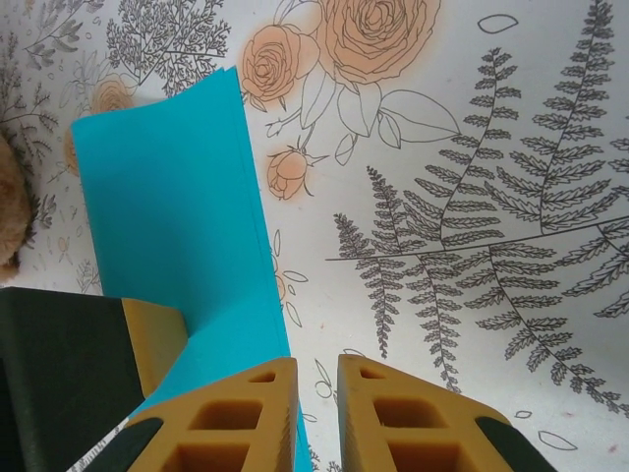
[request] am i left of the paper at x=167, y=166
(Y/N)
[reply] N
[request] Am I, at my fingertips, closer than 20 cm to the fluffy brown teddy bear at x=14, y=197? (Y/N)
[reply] N
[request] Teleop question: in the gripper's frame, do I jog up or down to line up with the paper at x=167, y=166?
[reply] up
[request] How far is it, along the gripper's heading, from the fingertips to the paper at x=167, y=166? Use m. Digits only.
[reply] 0.101
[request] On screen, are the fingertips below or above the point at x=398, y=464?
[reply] above
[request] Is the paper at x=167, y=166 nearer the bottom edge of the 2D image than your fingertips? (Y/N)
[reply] N
